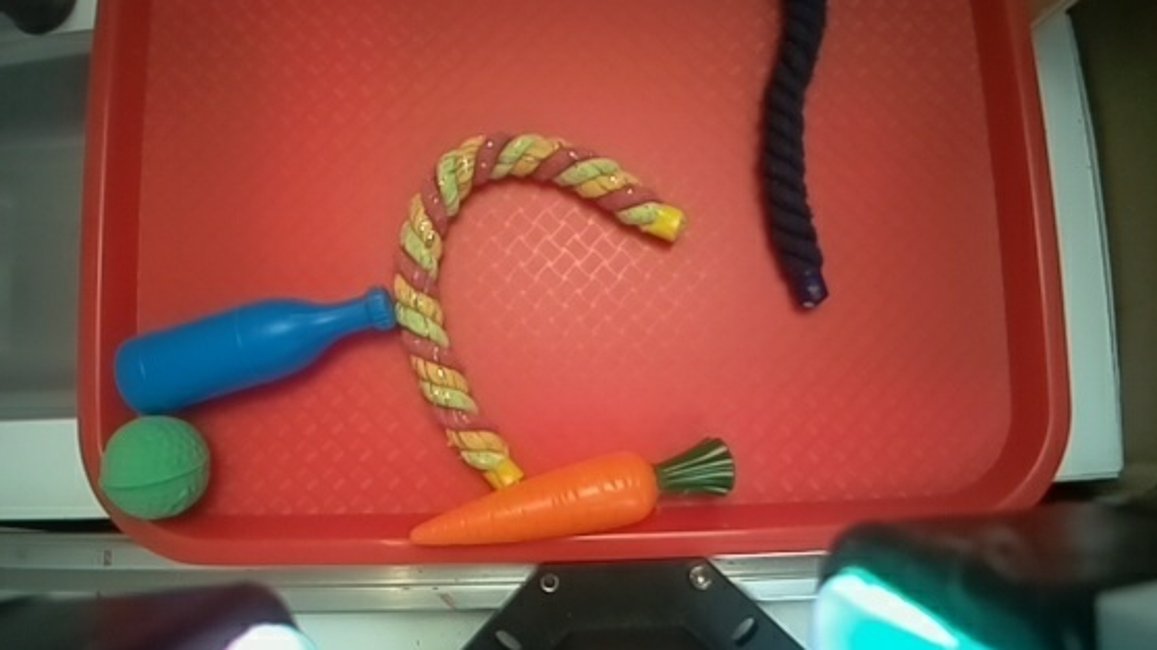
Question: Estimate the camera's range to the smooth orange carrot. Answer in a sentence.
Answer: It's about 0.257 meters away.

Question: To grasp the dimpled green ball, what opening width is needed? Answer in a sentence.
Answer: I'd put it at 0.038 meters.

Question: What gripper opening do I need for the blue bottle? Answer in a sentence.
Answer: I'd estimate 0.030 meters.

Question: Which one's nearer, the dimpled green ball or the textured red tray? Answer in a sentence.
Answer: The closer one is the dimpled green ball.

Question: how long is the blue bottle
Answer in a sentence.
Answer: It measures roughly 0.113 meters.

